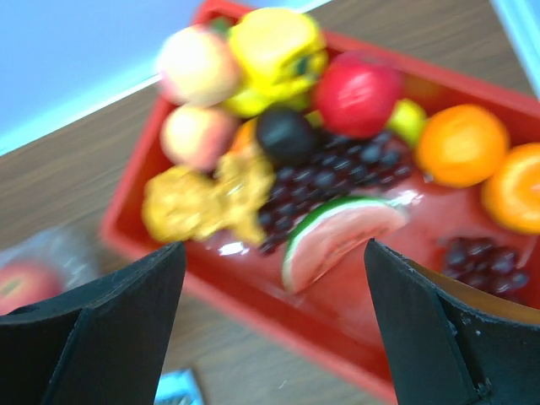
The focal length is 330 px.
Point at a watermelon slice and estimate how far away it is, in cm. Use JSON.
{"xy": [337, 236], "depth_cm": 35.2}
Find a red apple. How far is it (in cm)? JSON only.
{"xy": [359, 93], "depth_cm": 27.9}
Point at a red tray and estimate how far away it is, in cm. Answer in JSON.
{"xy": [278, 316], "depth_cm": 33.8}
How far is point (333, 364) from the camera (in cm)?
29.9
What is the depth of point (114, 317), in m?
0.086
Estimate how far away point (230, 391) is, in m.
0.396
